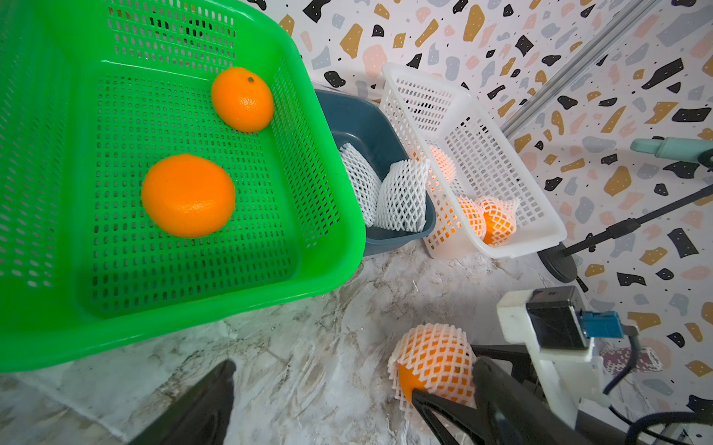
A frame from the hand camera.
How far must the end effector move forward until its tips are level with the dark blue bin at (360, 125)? 39.2 cm
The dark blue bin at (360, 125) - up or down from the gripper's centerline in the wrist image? up
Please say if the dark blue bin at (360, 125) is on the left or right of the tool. right
